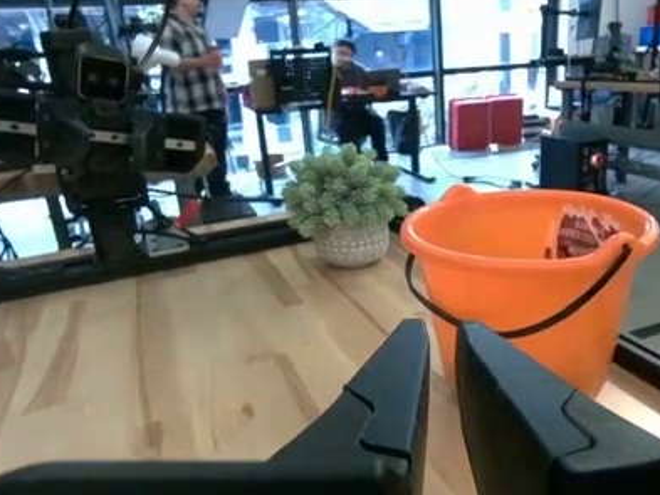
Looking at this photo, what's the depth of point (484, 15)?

Its depth is about 199.3 in.

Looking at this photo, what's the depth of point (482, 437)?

Its depth is about 3.3 in.

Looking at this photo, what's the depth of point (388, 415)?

Its depth is about 2.6 in.

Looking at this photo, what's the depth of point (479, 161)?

Its depth is about 198.4 in.

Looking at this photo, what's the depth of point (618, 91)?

Its depth is about 128.5 in.

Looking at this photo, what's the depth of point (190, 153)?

Its depth is about 23.7 in.

